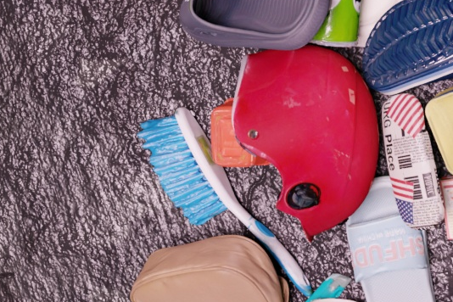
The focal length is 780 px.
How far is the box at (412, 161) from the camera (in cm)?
92.9
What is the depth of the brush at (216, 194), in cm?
105.5
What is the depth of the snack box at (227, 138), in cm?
101.6
